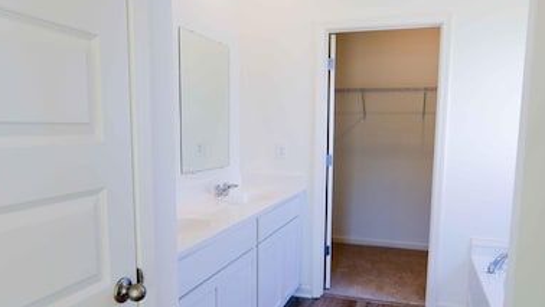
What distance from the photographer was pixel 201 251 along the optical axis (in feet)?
5.73

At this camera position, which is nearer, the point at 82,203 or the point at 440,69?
the point at 82,203

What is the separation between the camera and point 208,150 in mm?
2819

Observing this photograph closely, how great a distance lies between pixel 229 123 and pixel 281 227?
0.91m

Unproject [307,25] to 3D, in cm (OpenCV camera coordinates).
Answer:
(27, -95, 312)

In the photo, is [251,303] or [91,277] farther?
[251,303]

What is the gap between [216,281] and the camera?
1.90 meters

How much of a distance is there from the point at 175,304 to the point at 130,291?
0.32 m

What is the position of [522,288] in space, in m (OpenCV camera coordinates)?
(0.81, 0.44, 1.28)

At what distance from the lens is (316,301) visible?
3131 millimetres

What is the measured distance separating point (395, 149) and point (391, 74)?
801 mm

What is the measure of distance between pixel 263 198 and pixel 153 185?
1587 mm

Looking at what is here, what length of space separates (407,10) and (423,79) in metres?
1.51

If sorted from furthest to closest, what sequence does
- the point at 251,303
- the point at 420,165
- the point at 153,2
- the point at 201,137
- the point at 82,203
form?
the point at 420,165 > the point at 201,137 > the point at 251,303 > the point at 153,2 > the point at 82,203

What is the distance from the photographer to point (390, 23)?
9.65ft

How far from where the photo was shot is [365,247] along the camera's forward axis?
4536mm

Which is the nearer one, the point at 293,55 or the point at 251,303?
the point at 251,303

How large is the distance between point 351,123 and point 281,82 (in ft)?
5.41

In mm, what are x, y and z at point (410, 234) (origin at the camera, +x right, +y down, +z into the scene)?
(1526, 897, 4458)

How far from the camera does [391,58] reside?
14.3 ft

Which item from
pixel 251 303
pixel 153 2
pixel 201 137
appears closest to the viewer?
pixel 153 2

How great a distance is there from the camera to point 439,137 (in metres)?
2.87

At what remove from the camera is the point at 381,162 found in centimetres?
452
